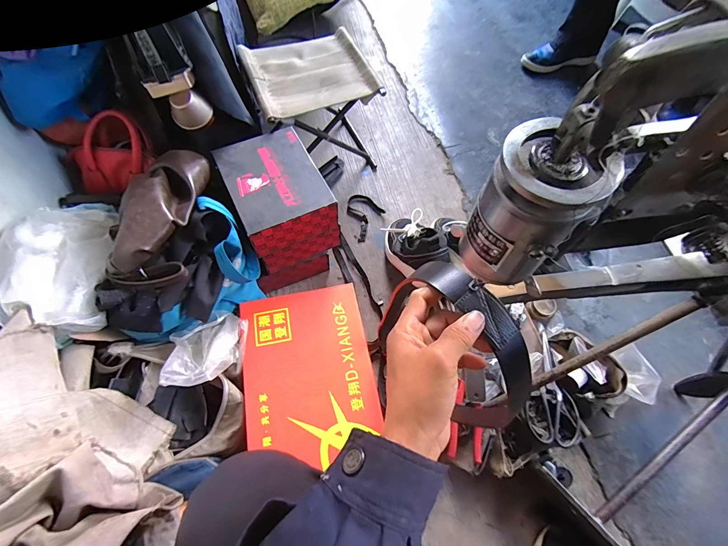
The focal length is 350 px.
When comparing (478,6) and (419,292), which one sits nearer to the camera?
(419,292)

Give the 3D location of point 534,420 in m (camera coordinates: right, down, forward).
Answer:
(0.304, 0.263, 0.620)

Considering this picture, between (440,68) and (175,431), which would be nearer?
(175,431)

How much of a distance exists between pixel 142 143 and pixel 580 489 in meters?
1.038

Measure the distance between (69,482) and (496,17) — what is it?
150.4 cm

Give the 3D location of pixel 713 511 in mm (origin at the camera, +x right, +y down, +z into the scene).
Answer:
(592, 405, 589)

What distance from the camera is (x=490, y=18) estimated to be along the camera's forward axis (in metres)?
1.133

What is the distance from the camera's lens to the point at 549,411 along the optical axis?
2.000 ft

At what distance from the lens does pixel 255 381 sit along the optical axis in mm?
566

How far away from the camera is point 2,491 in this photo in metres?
0.360

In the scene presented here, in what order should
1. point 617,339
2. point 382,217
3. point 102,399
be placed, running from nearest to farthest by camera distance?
point 617,339 < point 102,399 < point 382,217

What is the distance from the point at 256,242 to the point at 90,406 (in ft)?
1.097

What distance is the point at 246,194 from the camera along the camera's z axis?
599 mm

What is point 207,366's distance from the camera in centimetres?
50.9

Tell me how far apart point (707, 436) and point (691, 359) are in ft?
0.496

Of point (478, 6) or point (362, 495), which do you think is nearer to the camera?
point (362, 495)

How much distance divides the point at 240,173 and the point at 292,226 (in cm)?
13.7

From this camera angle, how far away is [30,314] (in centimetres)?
47.2

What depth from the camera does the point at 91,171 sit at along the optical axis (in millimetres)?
665

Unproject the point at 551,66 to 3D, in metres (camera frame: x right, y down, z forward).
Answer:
(0.545, -0.600, 1.010)

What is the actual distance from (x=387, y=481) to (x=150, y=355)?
0.474m

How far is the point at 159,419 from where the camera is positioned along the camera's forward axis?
21.41 inches

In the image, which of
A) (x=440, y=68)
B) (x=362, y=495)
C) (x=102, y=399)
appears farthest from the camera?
(x=440, y=68)
